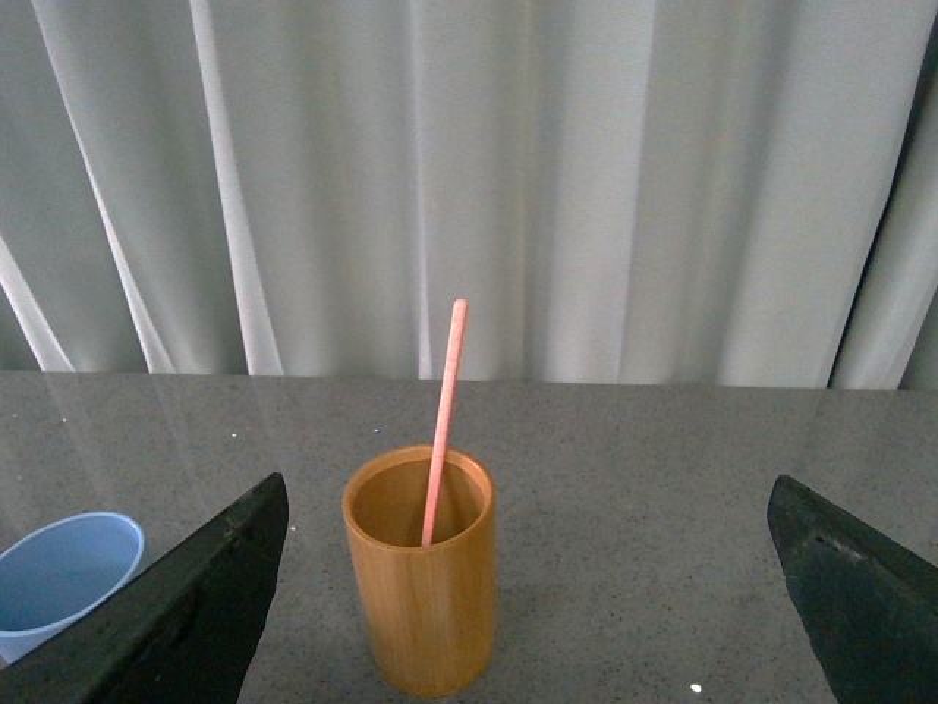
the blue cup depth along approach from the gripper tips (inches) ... 6
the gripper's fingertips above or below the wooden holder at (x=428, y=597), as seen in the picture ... above
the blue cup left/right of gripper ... left
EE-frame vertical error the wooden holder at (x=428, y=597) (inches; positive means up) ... -7
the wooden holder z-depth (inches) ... 12
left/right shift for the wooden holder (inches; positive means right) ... -1
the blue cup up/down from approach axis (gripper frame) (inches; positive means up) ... -8
